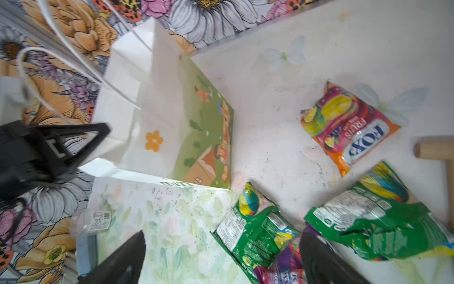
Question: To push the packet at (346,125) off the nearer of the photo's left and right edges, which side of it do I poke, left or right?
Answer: left

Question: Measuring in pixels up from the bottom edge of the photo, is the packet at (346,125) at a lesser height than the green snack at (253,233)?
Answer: no

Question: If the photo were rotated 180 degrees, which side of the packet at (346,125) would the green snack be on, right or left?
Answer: right

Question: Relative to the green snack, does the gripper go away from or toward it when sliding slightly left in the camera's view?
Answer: away from

